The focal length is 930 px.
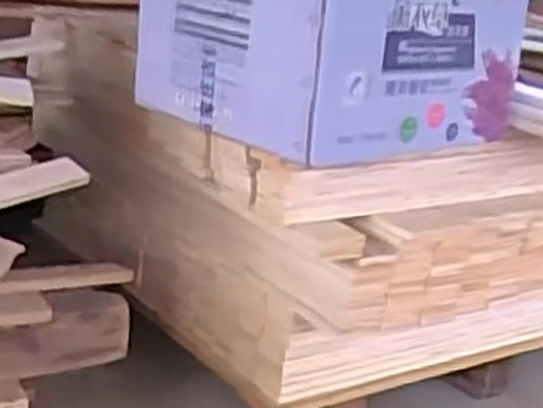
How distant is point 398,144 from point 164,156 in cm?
47.0

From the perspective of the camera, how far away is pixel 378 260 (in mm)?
1284

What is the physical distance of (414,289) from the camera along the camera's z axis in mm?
1338

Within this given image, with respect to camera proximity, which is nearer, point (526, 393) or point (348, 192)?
point (348, 192)

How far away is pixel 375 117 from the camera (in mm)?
1193

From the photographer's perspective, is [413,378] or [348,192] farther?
[413,378]

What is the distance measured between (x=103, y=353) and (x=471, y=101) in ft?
2.230

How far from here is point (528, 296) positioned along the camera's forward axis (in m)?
1.566

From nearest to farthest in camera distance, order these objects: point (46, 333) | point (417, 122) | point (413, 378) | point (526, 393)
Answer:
point (417, 122) < point (46, 333) < point (413, 378) < point (526, 393)

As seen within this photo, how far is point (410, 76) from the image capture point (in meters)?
1.250

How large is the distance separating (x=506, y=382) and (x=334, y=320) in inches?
27.00

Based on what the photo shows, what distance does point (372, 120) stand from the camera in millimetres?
1191

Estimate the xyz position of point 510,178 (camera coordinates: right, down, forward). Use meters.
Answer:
(0.395, -0.041, 1.515)

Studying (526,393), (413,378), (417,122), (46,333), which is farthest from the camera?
(526,393)

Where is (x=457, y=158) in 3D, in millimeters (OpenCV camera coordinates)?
(287, -70, 1421)

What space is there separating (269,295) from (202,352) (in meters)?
0.230

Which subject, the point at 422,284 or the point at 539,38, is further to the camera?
the point at 539,38

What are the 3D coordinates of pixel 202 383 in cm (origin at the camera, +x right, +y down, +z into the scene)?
(-14.2, 36.9, 194.5)

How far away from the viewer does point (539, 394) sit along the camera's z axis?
180.9 cm

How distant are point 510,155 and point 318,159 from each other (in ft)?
1.459

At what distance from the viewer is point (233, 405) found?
1.807 m

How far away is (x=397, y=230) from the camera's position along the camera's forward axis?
1.290 m

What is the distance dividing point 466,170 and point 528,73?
355mm
